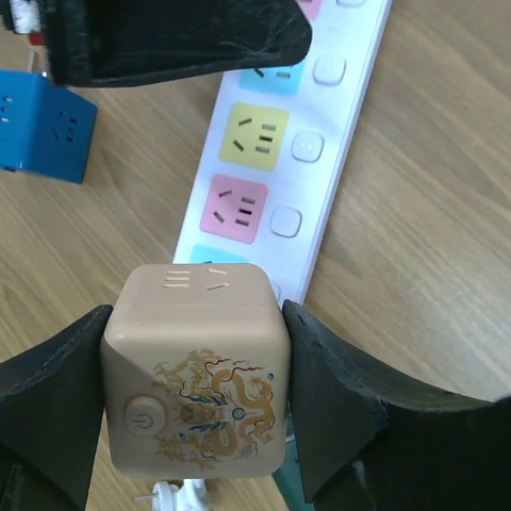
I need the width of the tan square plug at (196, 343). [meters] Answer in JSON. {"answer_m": 0.052}
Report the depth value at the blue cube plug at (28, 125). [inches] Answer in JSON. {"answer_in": 9.9}
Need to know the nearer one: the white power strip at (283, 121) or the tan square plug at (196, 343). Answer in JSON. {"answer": "tan square plug"}
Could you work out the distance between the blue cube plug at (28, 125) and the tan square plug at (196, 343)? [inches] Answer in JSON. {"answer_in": 7.9}
